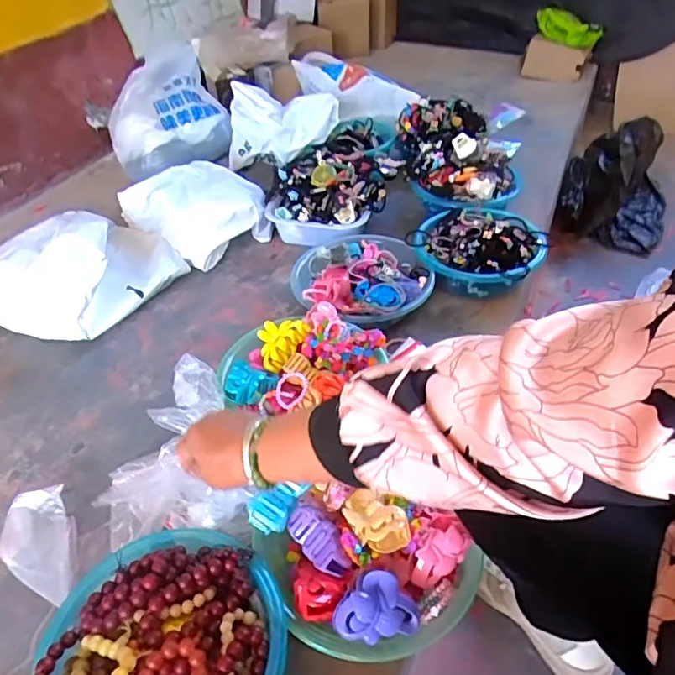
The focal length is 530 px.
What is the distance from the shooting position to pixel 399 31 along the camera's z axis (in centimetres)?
239.8

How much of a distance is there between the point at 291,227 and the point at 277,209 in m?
0.050

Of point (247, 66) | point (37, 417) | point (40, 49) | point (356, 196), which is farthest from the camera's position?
point (247, 66)

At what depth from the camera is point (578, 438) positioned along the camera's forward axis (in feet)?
0.896

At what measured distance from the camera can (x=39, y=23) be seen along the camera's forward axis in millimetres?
1322

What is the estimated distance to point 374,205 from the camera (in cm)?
105.6

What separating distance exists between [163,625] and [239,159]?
1.164 meters

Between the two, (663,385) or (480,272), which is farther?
(480,272)

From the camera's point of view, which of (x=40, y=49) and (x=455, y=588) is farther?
(x=40, y=49)

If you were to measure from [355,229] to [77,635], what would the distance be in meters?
0.782

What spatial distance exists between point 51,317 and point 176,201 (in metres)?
0.324

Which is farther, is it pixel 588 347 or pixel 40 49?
pixel 40 49

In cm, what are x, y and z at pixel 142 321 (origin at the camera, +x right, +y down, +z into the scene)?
(-35.1, -2.8, 94.6)

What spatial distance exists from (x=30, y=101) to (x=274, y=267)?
2.587ft

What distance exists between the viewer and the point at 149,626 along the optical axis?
48.2 centimetres

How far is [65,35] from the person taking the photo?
1.319 m

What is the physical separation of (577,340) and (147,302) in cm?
84.7

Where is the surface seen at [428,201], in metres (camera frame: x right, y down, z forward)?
(0.190, -0.284, 1.095)

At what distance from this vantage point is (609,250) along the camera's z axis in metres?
1.345

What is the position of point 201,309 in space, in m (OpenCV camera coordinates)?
(-0.250, -0.052, 0.967)

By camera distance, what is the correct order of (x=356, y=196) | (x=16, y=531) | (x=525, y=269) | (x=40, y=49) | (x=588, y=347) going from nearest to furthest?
(x=588, y=347) < (x=16, y=531) < (x=525, y=269) < (x=356, y=196) < (x=40, y=49)

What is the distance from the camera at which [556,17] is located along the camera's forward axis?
1.774m

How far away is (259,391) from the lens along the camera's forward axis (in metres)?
0.709
